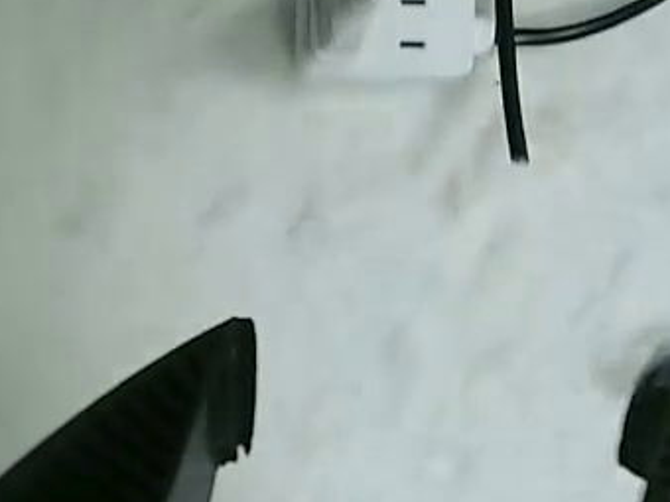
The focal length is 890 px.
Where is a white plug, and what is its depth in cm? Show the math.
Pixel: (412, 32)
Edge pixels: (296, 27), (491, 27)
Span in pixels = 491 - 296 = 195 px
Physical span ≈ 5.5 cm
Depth = focal length × physical span / span in pixels = 890 × 5.5 / 195 = 25.1 cm
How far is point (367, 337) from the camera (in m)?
0.257
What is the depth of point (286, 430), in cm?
25.7
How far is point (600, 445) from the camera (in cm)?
25.9
